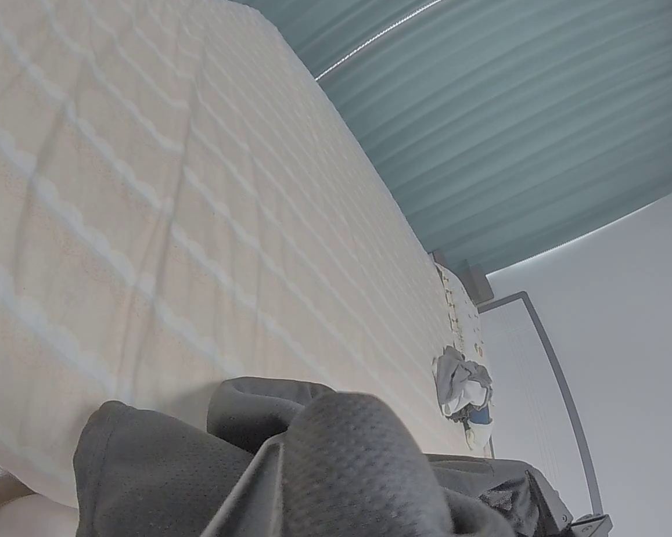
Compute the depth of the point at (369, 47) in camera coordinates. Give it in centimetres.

134.6

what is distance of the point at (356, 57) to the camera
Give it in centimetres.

138.0

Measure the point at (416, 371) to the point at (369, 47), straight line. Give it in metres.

1.507

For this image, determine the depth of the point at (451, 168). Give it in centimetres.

170.7

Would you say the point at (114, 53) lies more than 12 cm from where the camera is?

yes

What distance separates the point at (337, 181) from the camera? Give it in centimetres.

77.6

